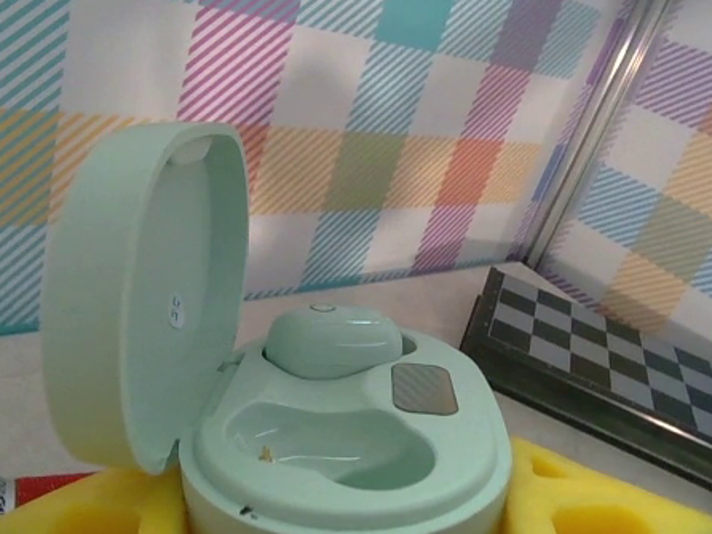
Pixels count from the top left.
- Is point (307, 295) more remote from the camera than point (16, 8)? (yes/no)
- Yes
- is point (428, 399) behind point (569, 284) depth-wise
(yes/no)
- No
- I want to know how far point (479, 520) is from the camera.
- 6.5 centimeters
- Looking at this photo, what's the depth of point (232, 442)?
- 7.4 centimeters
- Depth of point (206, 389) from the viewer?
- 8.8 centimeters
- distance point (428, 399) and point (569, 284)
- 90.0 centimeters
